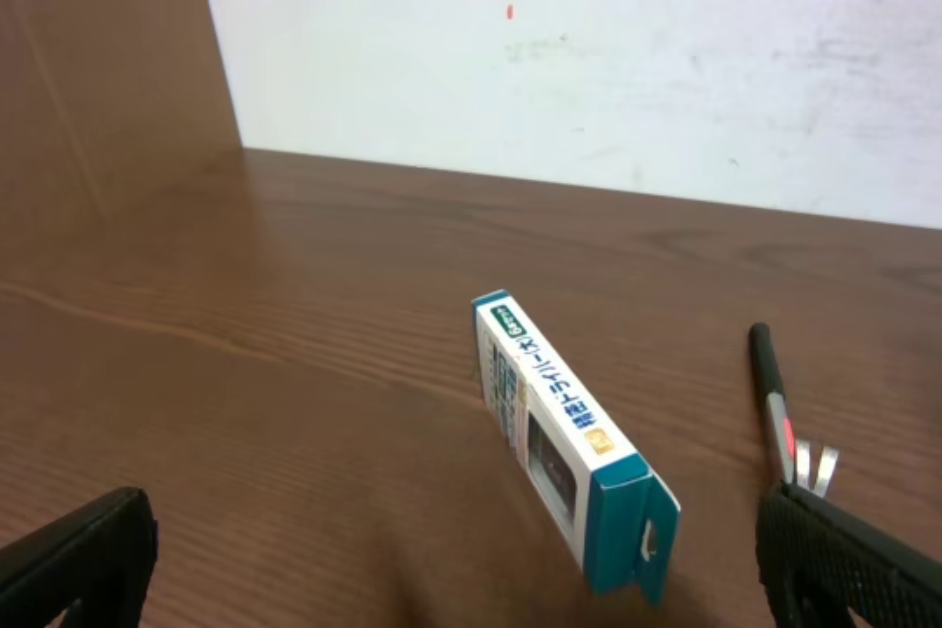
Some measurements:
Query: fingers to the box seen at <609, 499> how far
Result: 12.7 centimetres
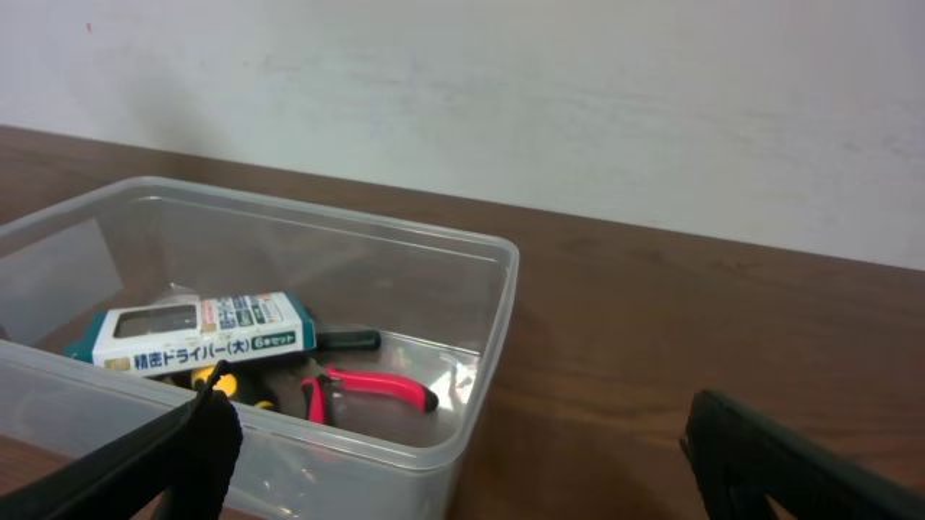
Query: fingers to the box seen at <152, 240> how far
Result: 38.6 centimetres
